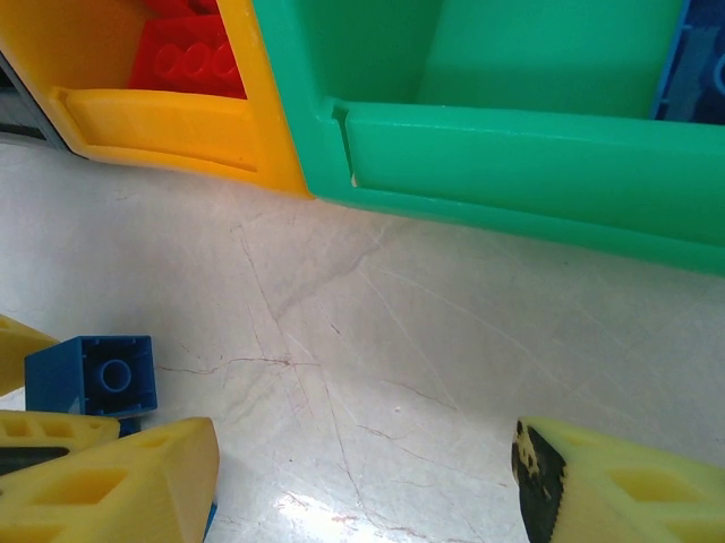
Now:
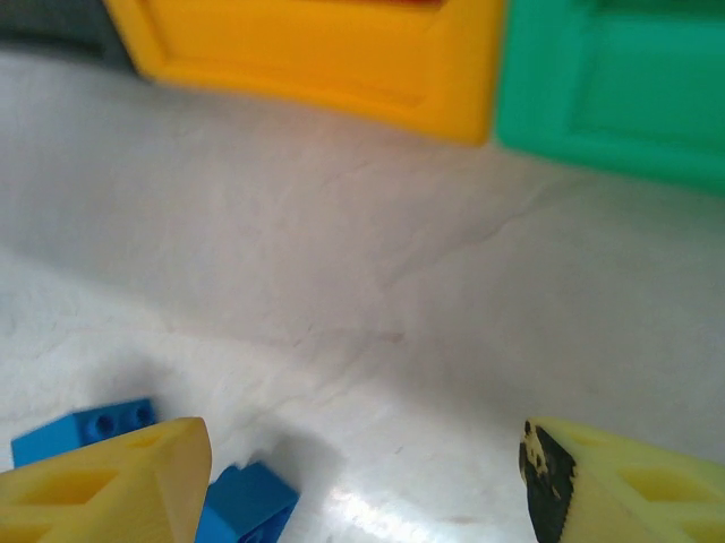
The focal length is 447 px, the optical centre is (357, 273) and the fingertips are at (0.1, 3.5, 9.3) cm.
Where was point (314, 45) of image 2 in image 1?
[184, 129]
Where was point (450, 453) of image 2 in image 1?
[328, 460]
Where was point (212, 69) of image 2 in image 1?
[121, 147]
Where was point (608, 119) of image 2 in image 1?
[375, 177]
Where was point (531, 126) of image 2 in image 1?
[327, 183]
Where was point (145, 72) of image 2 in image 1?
[76, 150]
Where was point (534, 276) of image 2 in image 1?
[385, 301]
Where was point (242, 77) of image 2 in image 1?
[143, 153]
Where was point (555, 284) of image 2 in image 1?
[401, 306]
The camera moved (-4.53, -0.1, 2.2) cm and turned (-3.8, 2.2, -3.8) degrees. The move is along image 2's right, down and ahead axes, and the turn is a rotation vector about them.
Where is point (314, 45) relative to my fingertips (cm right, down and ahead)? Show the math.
Same point in image 1: (184, 129)
Lens distortion: small
Corrected for the turn = (184, 129) rotated by (3.8, -2.2, 3.8) degrees = (171, 81)
Shift in x = 171 - 314 = -143 px
Pixels from centre = 171 - 357 = -186 px
Depth = (focal length · move right - pixels from centre · move ahead) / shift = (447 · (-4.53) - (-186) · 2.2) / (-143) = (-2024.91 - (-409.2)) / (-143) = -1615.71 / (-143) = 11.3 cm
Right of the camera = (x - centre x) · depth / focal length = (314 - 357) · 11.3 / 447 = -1.1 cm
Down from the camera = (y - centre y) · depth / focal length = (45 - 273) · 11.3 / 447 = -5.8 cm
Offset = (right, down, depth) - fingertips = (-1.1, -5.8, 11.3) - (0.1, 3.5, 9.3) = (-1.2, -9.3, 2.0) cm
Would the fingertips close on that exact spot? no
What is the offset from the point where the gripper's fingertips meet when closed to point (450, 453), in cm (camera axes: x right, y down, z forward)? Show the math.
Same point in image 1: (328, 460)
Lens distortion: small
Corrected for the turn = (328, 460) rotated by (3.8, -2.2, 3.8) degrees = (301, 424)
Shift in x = 301 - 450 = -149 px
Pixels from centre = 301 - 357 = -56 px
Depth = (focal length · move right - pixels from centre · move ahead) / shift = (447 · (-4.53) - (-56) · 2.2) / (-149) = (-2024.91 - (-123.2)) / (-149) = -1901.71 / (-149) = 12.8 cm
Right of the camera = (x - centre x) · depth / focal length = (450 - 357) · 12.8 / 447 = 2.7 cm
Down from the camera = (y - centre y) · depth / focal length = (453 - 273) · 12.8 / 447 = 5.2 cm
Offset = (right, down, depth) - fingertips = (2.7, 5.2, 12.8) - (0.1, 3.5, 9.3) = (2.6, 1.7, 3.5) cm
Would the fingertips close on that exact spot? no
